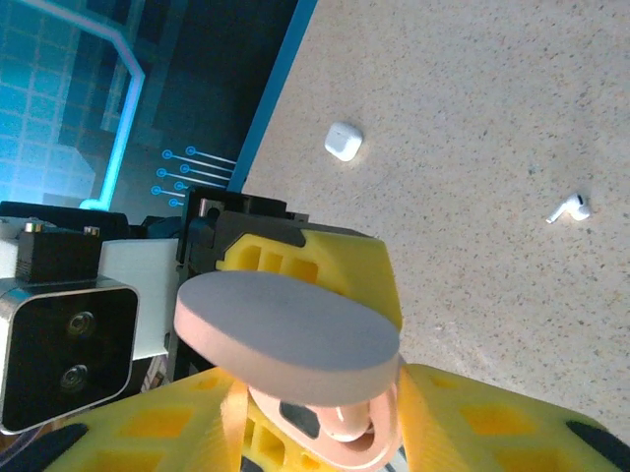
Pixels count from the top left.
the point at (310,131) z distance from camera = 0.601 meters
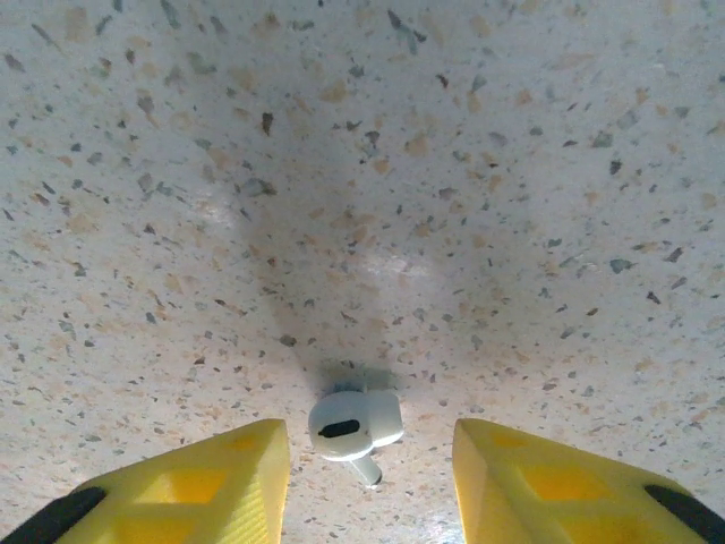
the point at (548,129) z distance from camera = 0.073 meters
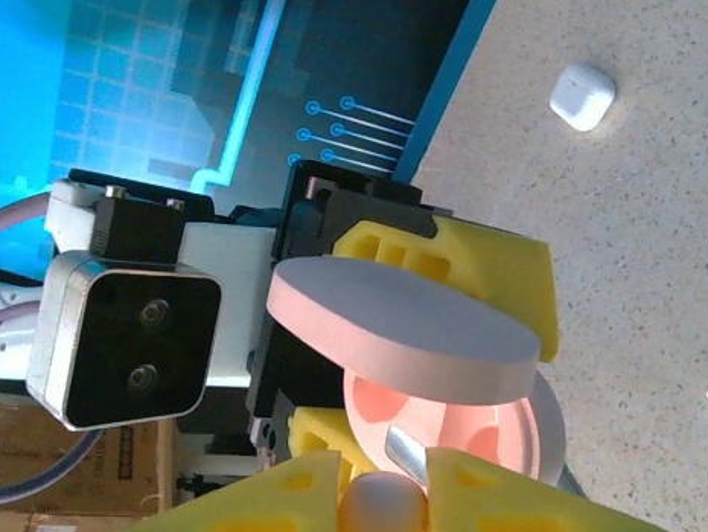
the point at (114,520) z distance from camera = 1.806 meters
